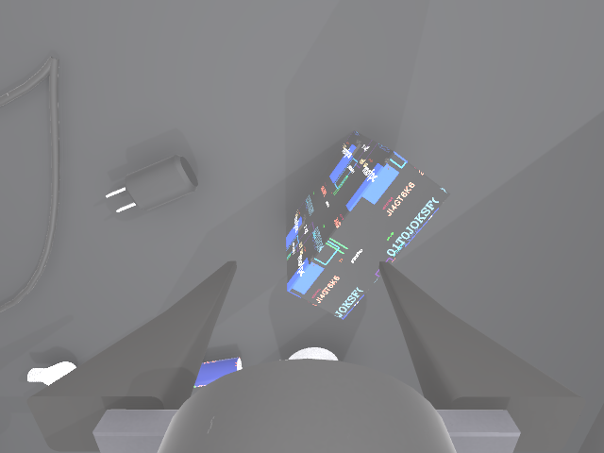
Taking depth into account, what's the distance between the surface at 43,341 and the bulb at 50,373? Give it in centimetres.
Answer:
approx. 3.0 centimetres
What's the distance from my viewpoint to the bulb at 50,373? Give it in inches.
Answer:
approx. 11.4 inches
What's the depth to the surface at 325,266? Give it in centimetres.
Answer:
approx. 17.4 centimetres
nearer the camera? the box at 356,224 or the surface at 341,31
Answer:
the box at 356,224
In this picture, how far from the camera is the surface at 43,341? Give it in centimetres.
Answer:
approx. 29.7 centimetres
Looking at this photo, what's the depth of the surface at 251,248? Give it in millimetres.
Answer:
approx. 272 millimetres
